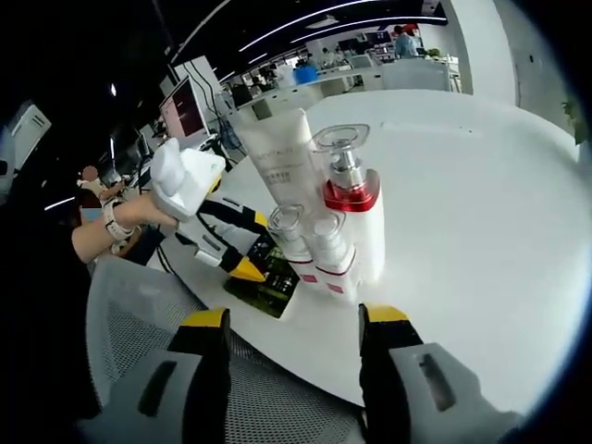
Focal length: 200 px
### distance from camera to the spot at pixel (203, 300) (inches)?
The spot at pixel (203, 300) sits about 10.7 in away.

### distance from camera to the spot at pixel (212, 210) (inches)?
The spot at pixel (212, 210) sits about 10.0 in away.

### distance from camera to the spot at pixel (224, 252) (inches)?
The spot at pixel (224, 252) sits about 8.8 in away.

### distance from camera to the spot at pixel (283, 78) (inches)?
The spot at pixel (283, 78) sits about 90.1 in away.

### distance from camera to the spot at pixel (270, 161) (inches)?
The spot at pixel (270, 161) sits about 5.5 in away.

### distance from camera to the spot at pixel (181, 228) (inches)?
The spot at pixel (181, 228) sits about 7.8 in away.

